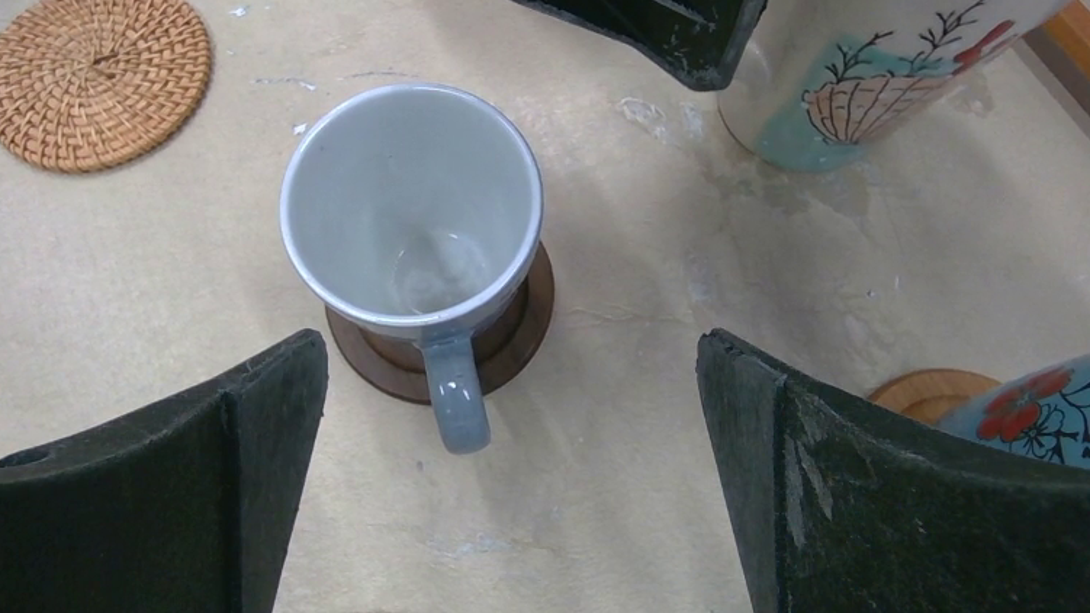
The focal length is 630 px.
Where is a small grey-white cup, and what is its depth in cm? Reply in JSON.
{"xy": [410, 195], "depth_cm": 21.9}
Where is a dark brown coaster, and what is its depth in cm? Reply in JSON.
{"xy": [385, 358], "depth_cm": 24.0}
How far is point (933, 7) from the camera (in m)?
0.159
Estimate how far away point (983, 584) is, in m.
0.061
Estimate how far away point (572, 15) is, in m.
0.149
